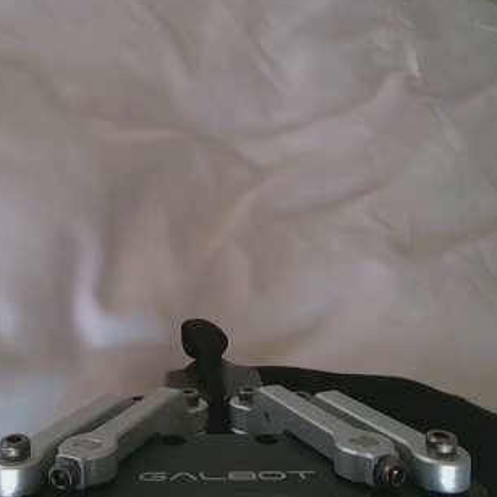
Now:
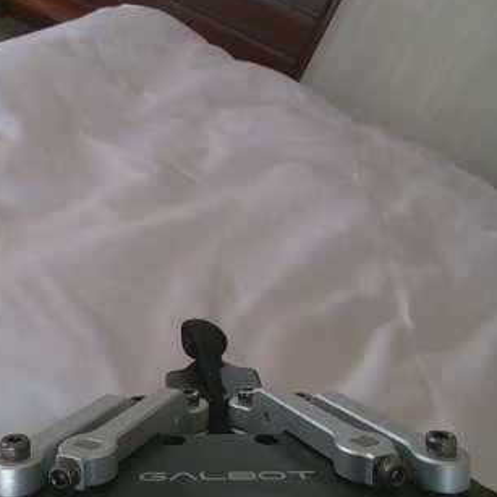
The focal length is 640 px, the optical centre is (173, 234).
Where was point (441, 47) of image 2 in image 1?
out of view
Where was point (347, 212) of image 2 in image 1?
out of view
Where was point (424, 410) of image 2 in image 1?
[435, 129]
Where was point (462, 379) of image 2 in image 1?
[464, 118]
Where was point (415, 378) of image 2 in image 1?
[425, 109]
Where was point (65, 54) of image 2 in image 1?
out of view
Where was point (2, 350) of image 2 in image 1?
[82, 18]
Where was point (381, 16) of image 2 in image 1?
out of view
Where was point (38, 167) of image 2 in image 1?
out of view
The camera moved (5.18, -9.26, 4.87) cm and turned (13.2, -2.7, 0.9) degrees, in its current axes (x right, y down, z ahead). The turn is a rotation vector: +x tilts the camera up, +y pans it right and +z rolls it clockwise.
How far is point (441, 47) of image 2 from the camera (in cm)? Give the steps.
Match in image 1: out of view, so can't triangulate
Depth ~ 310.0 cm
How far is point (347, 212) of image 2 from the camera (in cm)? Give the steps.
Match in image 1: out of view, so can't triangulate
Depth ~ 72.4 cm
